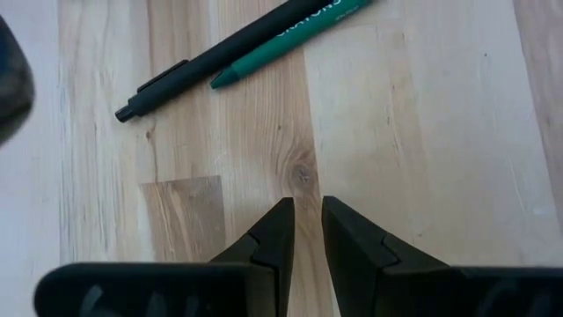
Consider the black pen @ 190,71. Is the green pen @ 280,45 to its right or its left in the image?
Right
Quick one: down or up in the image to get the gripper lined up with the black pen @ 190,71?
Up
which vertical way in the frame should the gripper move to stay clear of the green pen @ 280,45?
Down
